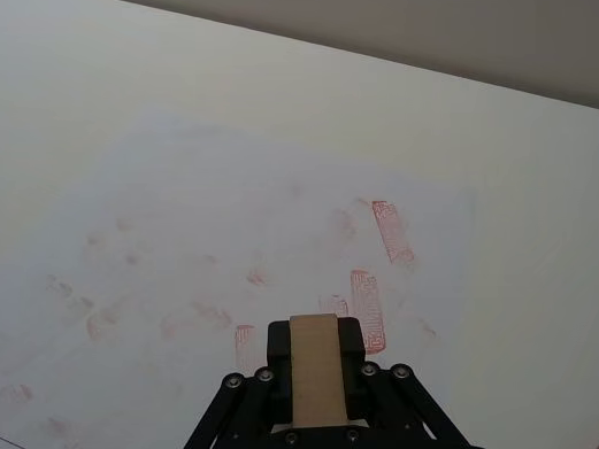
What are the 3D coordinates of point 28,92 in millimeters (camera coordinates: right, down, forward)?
(-168, -82, 279)

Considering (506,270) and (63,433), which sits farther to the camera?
(506,270)

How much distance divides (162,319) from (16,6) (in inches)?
11.66

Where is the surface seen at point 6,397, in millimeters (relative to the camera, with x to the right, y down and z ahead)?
(-111, 66, 171)

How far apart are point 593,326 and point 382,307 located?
0.296 feet

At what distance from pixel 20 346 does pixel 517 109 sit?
28.6 centimetres

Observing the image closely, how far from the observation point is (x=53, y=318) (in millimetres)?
190

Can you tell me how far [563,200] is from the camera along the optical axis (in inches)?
9.10

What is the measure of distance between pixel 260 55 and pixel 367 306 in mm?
189

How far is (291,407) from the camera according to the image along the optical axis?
0.482 ft

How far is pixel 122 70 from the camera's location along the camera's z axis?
291mm

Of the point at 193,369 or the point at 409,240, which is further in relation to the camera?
the point at 409,240

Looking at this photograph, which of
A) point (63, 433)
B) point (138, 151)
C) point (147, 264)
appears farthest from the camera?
point (138, 151)

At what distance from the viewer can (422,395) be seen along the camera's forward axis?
143 millimetres

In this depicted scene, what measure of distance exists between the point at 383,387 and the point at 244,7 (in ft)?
1.017

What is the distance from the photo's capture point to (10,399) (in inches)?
6.71

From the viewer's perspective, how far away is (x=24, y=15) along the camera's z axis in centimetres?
33.0

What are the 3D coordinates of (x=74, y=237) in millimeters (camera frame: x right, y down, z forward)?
(-107, 6, 215)

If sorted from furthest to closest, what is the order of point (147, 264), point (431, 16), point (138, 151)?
1. point (431, 16)
2. point (138, 151)
3. point (147, 264)

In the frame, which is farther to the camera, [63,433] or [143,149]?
[143,149]

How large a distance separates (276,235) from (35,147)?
149 millimetres

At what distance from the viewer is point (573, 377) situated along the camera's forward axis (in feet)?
0.585

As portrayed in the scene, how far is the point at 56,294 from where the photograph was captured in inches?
7.76
